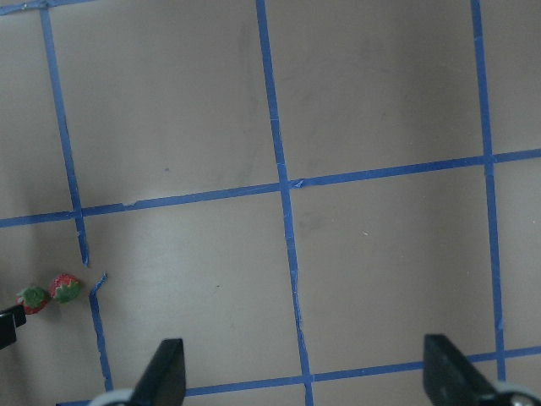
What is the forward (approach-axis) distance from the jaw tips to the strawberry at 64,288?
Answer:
The strawberry at 64,288 is 268 millimeters ahead.
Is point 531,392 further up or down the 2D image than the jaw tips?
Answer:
In the 2D image, point 531,392 appears further down.
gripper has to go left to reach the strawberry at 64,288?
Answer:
Yes
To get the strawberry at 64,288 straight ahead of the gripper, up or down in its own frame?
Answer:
Move the gripper down.
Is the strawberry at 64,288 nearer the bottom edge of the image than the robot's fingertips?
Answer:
No.
